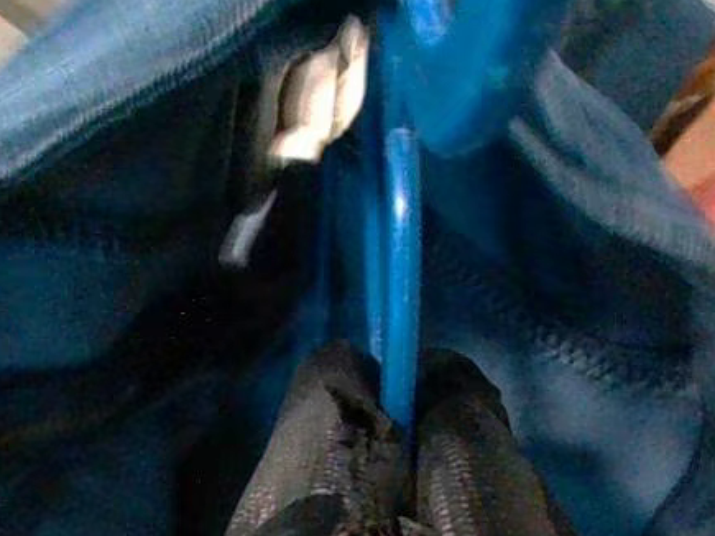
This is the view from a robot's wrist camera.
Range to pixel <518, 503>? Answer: 0.063 metres
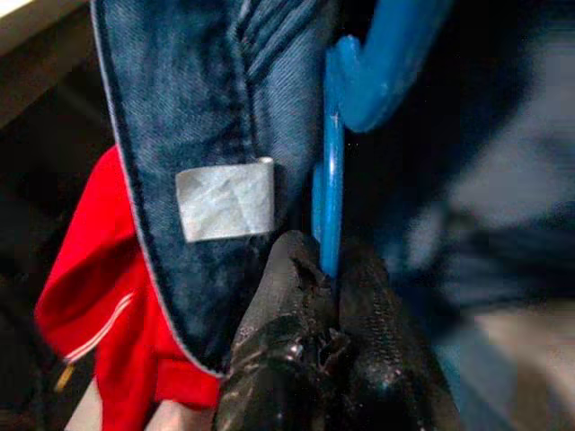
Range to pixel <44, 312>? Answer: 0.370 metres
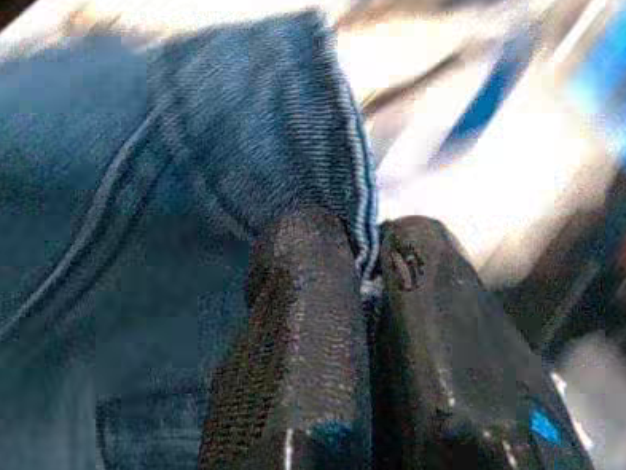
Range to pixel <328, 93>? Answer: 0.101 metres
